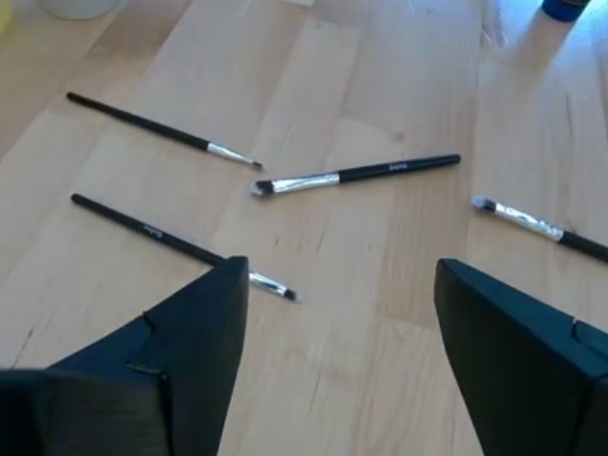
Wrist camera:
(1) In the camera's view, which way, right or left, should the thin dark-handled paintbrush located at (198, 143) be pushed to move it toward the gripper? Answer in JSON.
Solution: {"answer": "right"}
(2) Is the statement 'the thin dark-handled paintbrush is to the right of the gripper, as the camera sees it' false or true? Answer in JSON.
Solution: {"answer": "false"}
